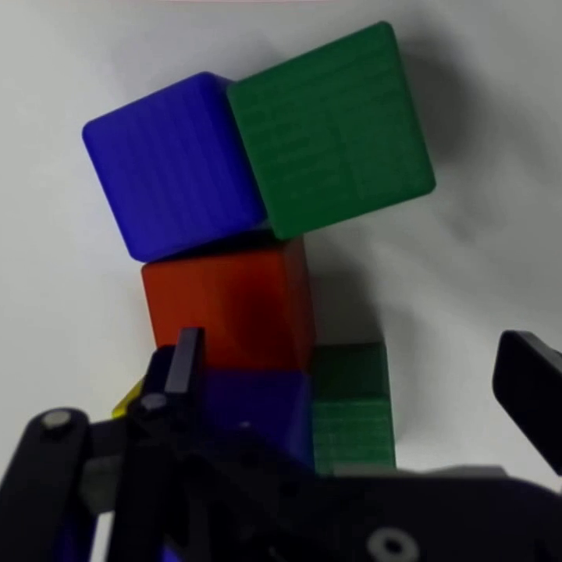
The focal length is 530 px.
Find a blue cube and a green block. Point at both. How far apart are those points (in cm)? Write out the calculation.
Blue cube: at (163, 145), depth ≈ 16.9 cm
Green block: at (326, 119), depth ≈ 15.6 cm
Gap across the image ≈ 5.0 cm
Depth gap = 16.9 - 15.6 = 1.3 cm
Straight-line distance = √(gap across the image² + depth gap²) = √(5.0² + 1.3²) = 5.2 cm
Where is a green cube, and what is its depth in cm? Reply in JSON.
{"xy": [350, 389], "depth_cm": 18.3}
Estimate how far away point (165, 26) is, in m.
0.208
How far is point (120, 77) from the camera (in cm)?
21.7
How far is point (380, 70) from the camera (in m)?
0.149
